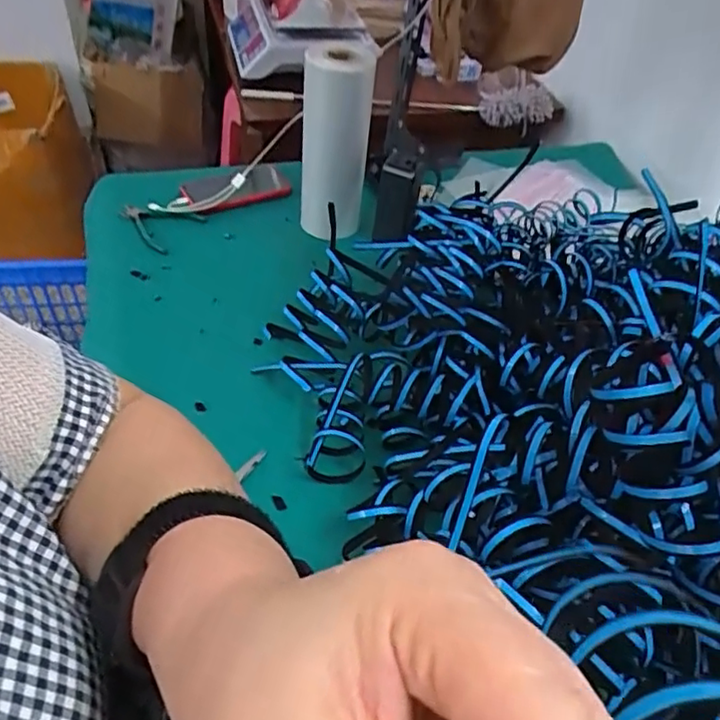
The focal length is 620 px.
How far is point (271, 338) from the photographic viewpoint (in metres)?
0.764

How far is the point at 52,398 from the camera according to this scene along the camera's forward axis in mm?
261

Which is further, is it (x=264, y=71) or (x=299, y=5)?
(x=299, y=5)

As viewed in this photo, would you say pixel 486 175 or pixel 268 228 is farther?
pixel 486 175

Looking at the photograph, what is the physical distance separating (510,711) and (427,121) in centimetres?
135.3

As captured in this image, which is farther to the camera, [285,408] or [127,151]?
[127,151]

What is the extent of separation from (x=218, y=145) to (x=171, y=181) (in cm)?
116.2

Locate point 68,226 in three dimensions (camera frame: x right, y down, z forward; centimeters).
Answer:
(-77.8, -35.7, 164.5)

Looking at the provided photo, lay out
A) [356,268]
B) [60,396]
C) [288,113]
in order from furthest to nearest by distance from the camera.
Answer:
[288,113] → [356,268] → [60,396]

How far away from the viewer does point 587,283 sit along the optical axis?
62.7cm

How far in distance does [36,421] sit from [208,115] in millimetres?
2034

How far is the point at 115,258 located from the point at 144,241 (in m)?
0.046

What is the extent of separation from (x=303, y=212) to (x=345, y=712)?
2.829 feet

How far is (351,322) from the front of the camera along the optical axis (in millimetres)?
750

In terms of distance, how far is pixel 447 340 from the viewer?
723 mm

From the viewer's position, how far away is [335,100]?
795mm

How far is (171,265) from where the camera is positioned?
2.809ft

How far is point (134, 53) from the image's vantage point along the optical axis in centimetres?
193.2

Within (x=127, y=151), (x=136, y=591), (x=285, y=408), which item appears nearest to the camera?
(x=136, y=591)

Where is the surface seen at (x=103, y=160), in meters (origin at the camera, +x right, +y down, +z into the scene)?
(-0.871, -0.678, 2.090)

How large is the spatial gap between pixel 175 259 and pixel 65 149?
0.972 metres

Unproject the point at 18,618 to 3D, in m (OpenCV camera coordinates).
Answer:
(-0.111, 0.084, 0.200)

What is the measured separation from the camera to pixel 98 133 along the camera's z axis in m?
2.032
